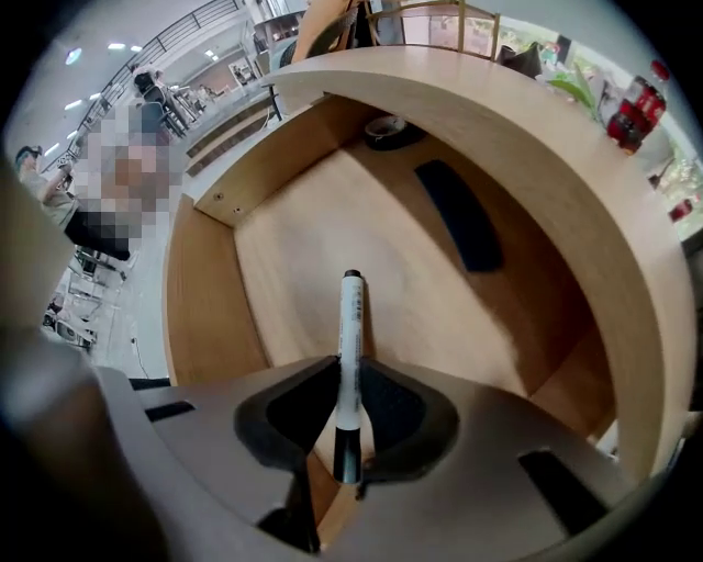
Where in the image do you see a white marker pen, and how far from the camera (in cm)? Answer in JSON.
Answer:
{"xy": [349, 339], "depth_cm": 11.2}

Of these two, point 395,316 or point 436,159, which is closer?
point 395,316

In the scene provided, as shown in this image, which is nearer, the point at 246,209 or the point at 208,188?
the point at 208,188

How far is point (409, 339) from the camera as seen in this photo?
0.12 m

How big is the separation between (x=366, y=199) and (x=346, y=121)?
0.369ft

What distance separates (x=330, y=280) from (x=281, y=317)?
61 mm

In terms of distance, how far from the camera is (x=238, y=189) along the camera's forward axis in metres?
0.17

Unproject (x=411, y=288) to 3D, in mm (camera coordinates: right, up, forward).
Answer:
(46, -9, 128)

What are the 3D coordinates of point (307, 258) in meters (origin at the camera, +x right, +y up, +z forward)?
(-0.045, 0.018, 0.159)

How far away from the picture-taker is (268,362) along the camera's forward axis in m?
0.14

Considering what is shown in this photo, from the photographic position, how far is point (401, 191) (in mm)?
152

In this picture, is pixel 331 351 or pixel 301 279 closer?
pixel 331 351

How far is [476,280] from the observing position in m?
0.12

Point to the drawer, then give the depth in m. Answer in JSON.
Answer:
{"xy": [320, 251], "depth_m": 0.157}

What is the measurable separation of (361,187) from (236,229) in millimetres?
178

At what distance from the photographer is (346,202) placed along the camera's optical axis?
0.539 feet

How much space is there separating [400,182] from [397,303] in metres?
0.12

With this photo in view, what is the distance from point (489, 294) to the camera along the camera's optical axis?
0.359 feet

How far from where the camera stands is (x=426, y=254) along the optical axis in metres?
0.13
